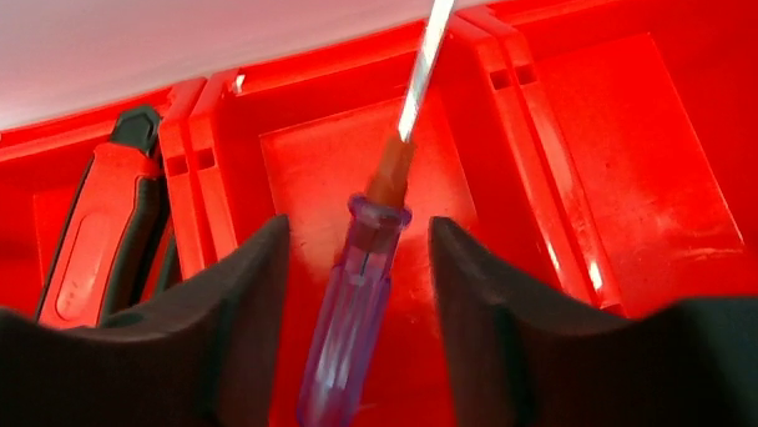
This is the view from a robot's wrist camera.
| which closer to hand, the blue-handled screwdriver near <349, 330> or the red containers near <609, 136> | The blue-handled screwdriver |
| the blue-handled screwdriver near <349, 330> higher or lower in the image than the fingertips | Lower |
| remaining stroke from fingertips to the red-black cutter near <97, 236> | 2.5 centimetres |
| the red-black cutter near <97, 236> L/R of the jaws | Left |
